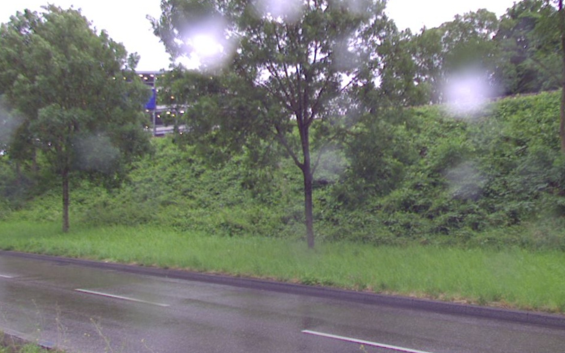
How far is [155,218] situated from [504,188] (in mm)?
15873

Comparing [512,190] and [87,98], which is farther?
[87,98]

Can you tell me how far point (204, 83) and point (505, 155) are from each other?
1193cm

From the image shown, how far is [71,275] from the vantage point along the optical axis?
62.2 ft

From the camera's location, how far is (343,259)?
15.2m

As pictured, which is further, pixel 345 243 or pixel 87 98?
pixel 87 98

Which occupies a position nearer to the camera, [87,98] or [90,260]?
[90,260]

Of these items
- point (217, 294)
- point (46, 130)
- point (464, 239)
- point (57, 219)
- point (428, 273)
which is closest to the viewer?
point (428, 273)

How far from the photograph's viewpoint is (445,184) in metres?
21.5

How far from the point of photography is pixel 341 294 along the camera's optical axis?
1129 centimetres

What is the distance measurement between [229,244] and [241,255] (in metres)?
3.34

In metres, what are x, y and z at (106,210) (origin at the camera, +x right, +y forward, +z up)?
(-9.56, 33.31, -1.81)

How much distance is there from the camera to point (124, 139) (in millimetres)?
27514

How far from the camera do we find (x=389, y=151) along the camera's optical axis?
14649 mm

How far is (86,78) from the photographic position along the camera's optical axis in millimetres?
26097

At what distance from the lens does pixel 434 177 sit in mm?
22178

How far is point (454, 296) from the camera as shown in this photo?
10052mm

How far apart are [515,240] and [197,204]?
55.2ft

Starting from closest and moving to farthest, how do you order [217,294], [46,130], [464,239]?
[217,294] < [464,239] < [46,130]

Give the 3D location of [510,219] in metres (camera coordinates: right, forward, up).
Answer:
(6.85, 17.83, -1.24)

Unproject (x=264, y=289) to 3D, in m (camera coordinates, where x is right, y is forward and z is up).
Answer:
(-0.36, 12.61, -2.31)

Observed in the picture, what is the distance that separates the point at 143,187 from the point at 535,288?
2798 centimetres

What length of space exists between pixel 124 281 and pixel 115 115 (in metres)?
10.9
